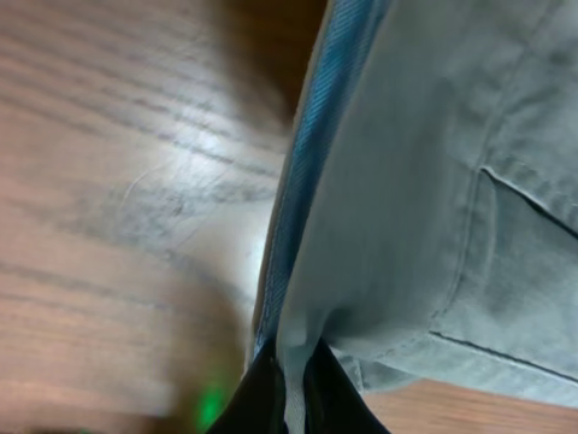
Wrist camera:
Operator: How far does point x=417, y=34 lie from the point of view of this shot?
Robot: 5.0 inches.
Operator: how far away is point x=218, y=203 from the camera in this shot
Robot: 6.1 inches.
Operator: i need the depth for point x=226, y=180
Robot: 6.0 inches.
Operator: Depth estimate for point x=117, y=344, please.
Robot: 7.7 inches.
